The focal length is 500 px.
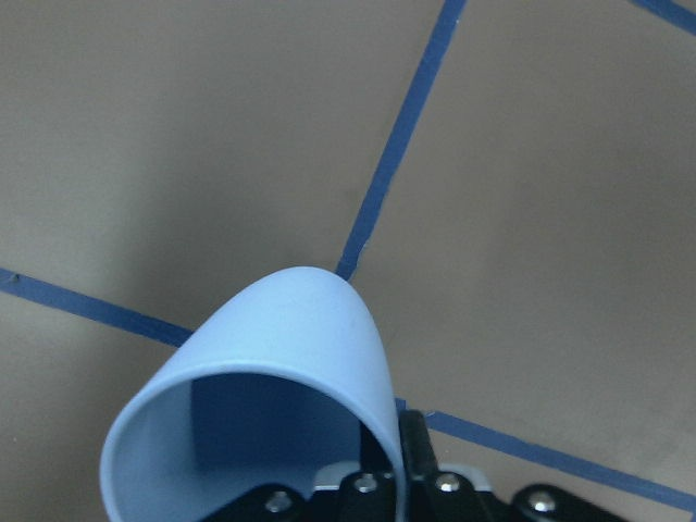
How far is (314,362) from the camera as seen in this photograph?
12.8 cm

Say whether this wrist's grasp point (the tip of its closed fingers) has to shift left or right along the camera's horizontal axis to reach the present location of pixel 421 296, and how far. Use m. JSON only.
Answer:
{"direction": "right", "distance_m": 0.022}

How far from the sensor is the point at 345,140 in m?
0.233

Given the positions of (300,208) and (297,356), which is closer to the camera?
(297,356)

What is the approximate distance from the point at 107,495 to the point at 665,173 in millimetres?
275

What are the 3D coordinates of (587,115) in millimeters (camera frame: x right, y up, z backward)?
(116, 72, -246)

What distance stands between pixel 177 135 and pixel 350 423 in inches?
5.68

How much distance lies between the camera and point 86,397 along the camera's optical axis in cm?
23.0

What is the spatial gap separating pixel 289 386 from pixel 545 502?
0.130 metres

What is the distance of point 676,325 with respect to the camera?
0.865ft

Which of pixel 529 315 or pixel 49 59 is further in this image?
pixel 529 315

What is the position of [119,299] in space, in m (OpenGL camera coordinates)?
(-0.104, -0.017, -0.227)

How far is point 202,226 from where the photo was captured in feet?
0.750

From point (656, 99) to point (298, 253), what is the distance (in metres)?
0.193

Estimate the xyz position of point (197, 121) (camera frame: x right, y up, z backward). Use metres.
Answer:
(-0.068, 0.063, -0.224)

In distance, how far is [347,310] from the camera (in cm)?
17.7

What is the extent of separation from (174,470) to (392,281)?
0.127m

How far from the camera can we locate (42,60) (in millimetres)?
214

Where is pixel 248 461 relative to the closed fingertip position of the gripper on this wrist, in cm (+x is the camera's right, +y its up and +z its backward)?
(-4.9, -1.3, -1.8)

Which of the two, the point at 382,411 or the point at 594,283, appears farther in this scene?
the point at 594,283

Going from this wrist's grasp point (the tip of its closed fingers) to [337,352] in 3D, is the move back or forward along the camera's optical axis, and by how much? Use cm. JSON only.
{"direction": "back", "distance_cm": 2.1}

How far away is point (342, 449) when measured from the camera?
0.188 meters

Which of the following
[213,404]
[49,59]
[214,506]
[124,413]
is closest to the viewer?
[124,413]

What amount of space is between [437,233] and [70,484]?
20.8cm

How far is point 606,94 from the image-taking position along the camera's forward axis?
24.6cm

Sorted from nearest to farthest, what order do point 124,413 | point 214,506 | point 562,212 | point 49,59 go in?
point 124,413
point 214,506
point 49,59
point 562,212

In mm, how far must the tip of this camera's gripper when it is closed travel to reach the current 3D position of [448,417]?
101
